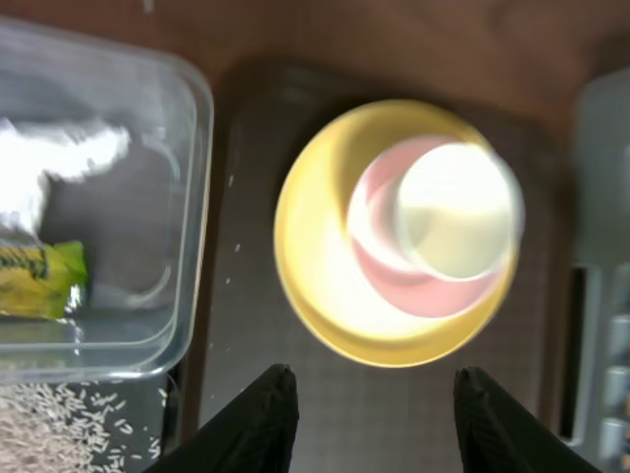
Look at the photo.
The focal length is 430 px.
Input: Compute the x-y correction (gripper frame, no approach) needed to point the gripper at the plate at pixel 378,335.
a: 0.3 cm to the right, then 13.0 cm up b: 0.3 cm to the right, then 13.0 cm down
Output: b
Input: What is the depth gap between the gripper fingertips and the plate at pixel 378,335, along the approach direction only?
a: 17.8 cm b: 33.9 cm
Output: a
